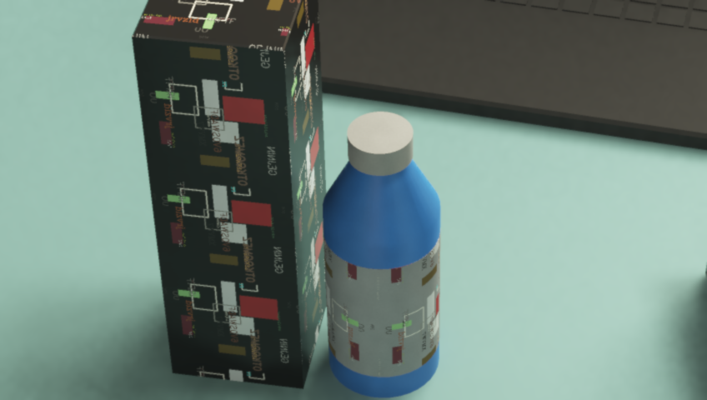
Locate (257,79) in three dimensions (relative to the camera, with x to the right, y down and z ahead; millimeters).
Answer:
(-41, -52, 849)

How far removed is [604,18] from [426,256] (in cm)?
31.6

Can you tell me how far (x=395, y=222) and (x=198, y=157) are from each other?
9.5 cm

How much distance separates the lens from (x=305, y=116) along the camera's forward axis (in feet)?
2.96

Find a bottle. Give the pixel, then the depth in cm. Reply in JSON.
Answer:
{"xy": [382, 262], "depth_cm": 91.0}

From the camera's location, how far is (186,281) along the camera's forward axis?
94.0cm

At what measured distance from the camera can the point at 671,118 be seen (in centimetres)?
110.8

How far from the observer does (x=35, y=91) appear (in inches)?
45.65

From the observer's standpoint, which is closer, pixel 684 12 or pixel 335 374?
pixel 335 374

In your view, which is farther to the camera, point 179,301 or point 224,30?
point 179,301

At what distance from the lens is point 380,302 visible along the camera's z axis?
0.93m

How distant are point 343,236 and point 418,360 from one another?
0.09m

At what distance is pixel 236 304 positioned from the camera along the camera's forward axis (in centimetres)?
94.4

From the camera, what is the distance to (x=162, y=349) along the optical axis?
99.9cm

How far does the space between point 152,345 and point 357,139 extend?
182 millimetres

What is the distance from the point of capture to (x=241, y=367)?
0.97 metres

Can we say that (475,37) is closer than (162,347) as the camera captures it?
No

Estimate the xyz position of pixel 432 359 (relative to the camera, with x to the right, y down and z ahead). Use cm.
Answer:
(3.9, 7.9, 97.2)
